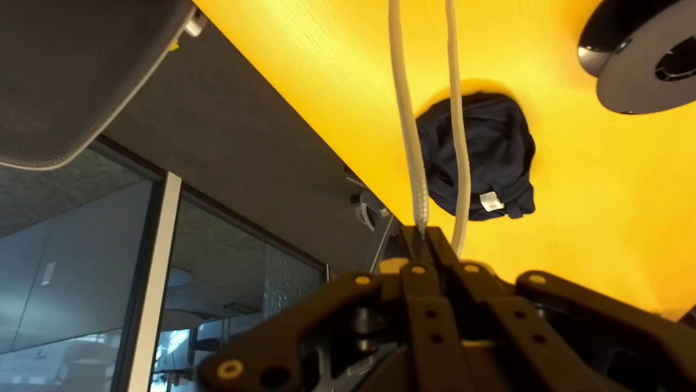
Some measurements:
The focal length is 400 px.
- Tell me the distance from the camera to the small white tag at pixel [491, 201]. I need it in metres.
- approximately 0.67 m
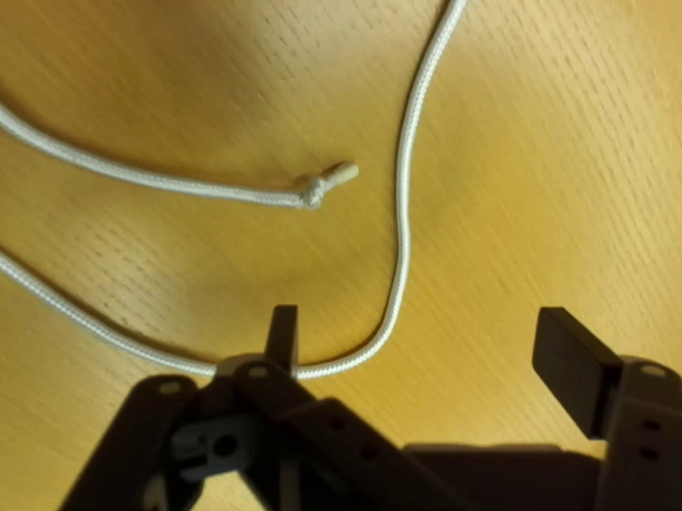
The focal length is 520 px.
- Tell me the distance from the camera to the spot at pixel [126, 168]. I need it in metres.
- approximately 0.20 m
